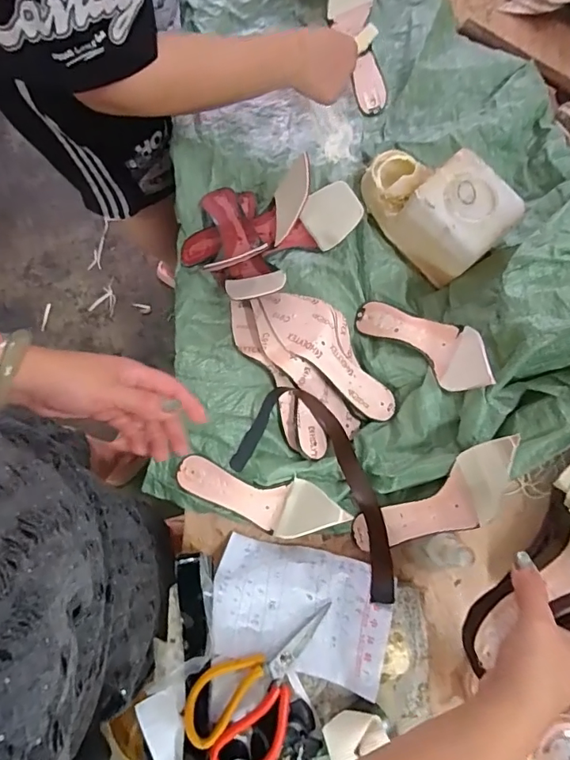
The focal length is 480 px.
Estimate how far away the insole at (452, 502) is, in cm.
55.4
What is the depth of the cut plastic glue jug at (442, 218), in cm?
64.7
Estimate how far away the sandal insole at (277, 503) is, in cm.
60.1
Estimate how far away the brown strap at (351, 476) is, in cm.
60.1
